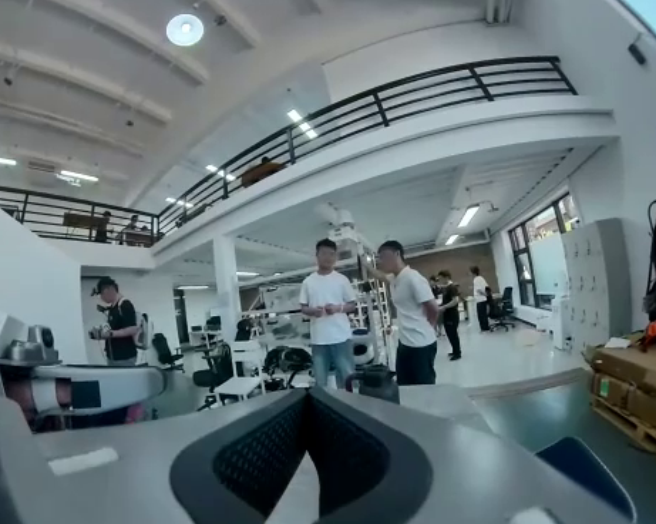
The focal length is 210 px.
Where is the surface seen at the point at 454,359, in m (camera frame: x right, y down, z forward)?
(2.273, 1.670, 3.317)

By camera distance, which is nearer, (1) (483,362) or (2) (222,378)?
(2) (222,378)

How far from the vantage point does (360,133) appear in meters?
2.493

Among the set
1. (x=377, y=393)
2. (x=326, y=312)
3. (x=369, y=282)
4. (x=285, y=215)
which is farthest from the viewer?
(x=285, y=215)

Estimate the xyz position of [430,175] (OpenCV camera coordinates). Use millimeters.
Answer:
(1374, -1166, 2710)

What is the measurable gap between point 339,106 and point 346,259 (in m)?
2.066

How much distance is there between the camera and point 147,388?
0.120 meters

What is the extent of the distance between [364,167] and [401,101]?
110.0 cm

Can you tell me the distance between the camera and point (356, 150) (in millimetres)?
2149

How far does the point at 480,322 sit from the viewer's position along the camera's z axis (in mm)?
4618

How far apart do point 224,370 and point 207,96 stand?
541.0 centimetres

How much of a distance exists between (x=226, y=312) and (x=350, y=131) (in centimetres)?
297.6

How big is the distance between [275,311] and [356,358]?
3.787ft

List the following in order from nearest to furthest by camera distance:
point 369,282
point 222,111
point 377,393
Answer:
point 377,393
point 369,282
point 222,111

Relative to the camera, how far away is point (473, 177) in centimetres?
276.2

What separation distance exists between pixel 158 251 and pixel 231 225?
243.3cm

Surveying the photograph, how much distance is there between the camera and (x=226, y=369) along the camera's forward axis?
214.6 centimetres

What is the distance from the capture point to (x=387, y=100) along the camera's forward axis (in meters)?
2.363

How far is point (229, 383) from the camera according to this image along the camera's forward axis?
1.916 m

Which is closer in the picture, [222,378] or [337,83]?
[222,378]

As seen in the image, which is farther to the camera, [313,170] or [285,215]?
[285,215]

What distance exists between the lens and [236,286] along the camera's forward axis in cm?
307.2

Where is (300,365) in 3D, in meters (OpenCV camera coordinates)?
(-0.318, 1.249, 2.416)
